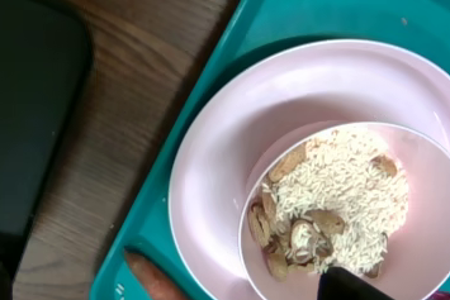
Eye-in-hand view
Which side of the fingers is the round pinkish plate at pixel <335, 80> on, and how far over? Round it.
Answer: 10 cm right
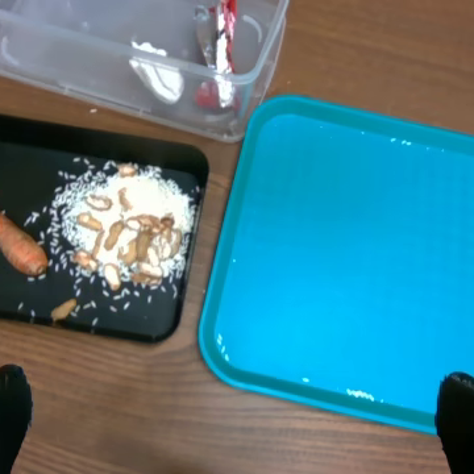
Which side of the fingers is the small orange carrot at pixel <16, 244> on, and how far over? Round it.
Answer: 20 cm left
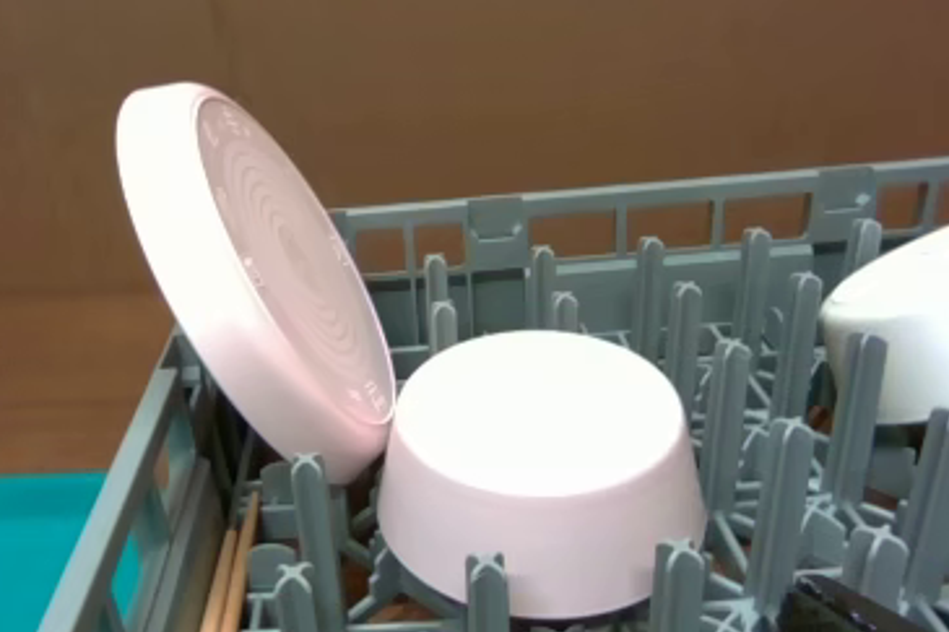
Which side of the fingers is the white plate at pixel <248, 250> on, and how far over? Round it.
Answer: 4 cm left
